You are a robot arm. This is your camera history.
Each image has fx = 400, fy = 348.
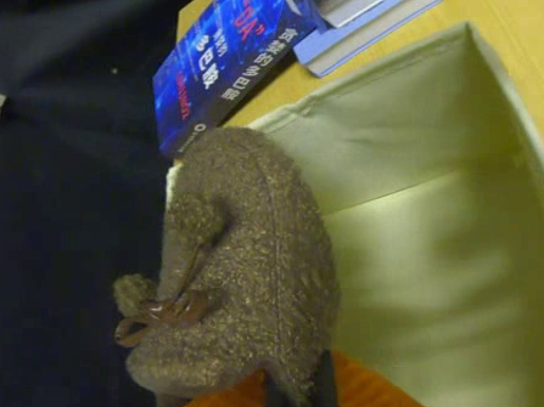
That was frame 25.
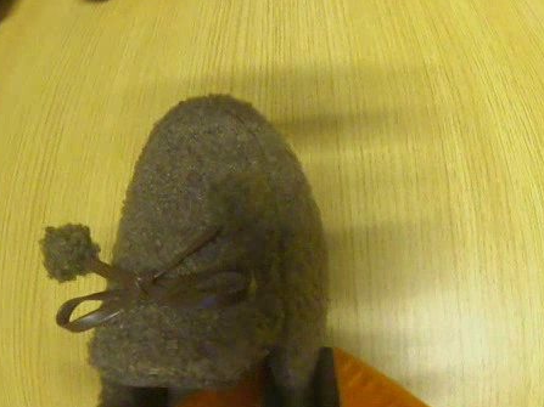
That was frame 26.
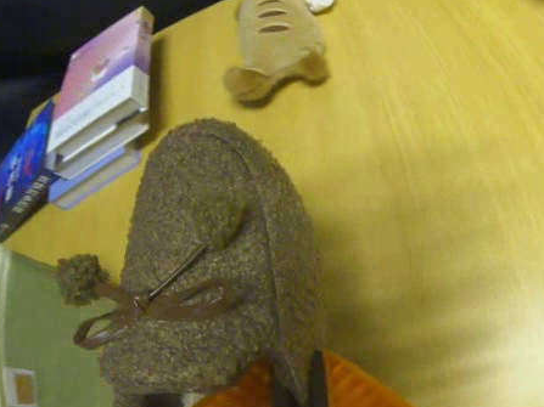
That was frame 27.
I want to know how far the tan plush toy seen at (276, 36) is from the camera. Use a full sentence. The camera is 408 mm from the tan plush toy seen at (276, 36).
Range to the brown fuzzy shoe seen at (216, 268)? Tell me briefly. Roughly 142 mm.
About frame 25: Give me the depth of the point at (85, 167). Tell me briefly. Depth: 888 mm.
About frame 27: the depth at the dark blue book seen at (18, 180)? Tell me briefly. It's roughly 554 mm from the lens.
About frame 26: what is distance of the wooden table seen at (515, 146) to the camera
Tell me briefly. 188 mm or so.
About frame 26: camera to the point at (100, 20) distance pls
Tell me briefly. I'd say 289 mm.
